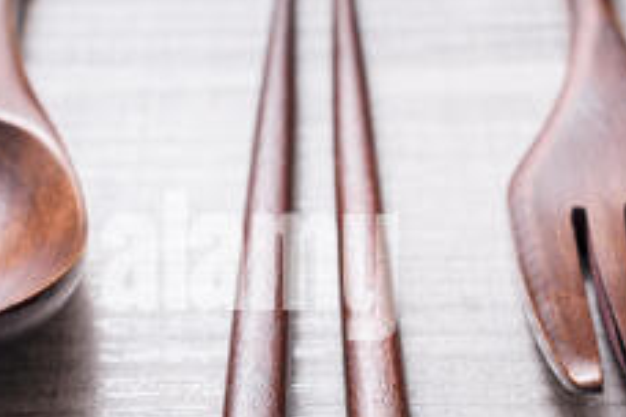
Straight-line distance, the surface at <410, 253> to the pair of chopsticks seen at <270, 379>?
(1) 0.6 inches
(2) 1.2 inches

2

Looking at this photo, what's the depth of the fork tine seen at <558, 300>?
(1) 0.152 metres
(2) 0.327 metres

1

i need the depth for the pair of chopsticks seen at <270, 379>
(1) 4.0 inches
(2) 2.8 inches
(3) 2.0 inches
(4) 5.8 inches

4

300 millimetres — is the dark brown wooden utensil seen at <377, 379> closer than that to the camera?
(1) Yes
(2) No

1

